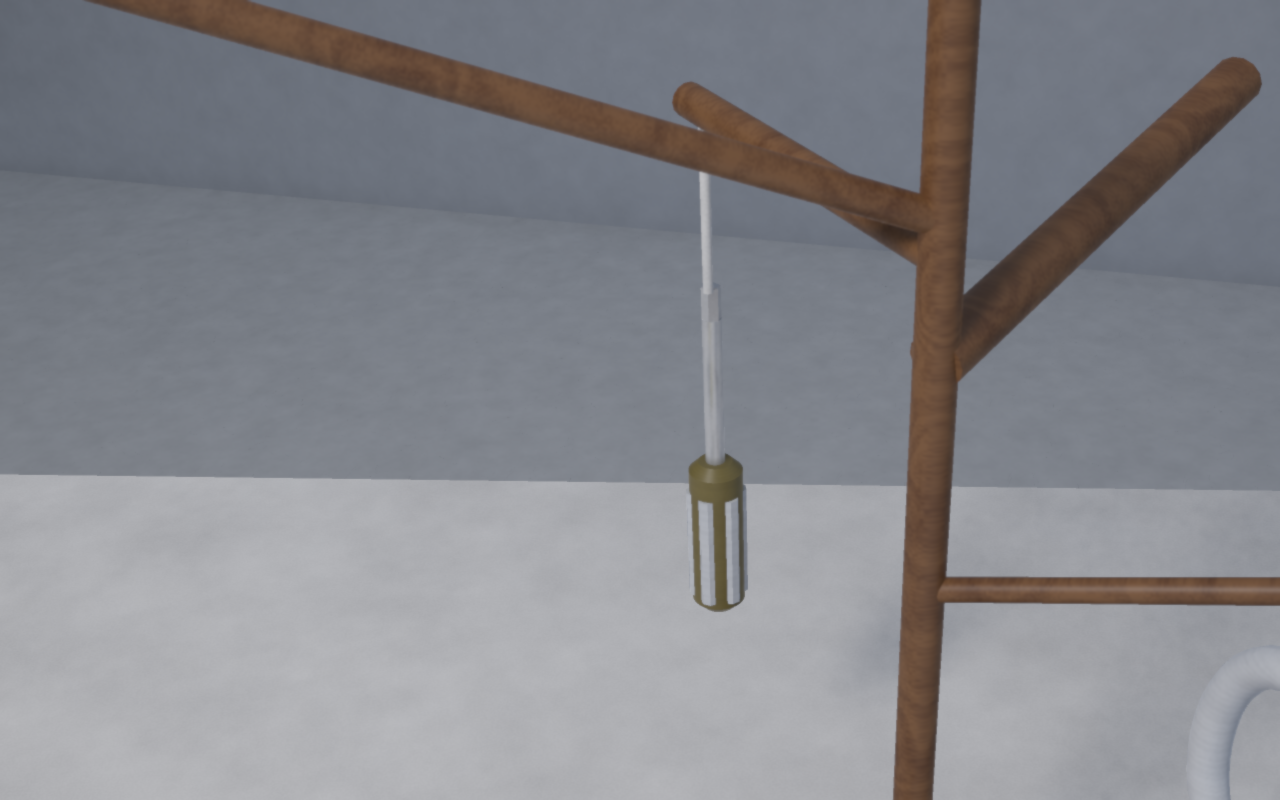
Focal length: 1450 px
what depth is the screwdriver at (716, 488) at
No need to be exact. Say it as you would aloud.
forty-three centimetres
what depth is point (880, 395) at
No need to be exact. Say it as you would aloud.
two hundred fifty centimetres
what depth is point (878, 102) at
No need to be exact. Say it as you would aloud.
two hundred ninety-four centimetres
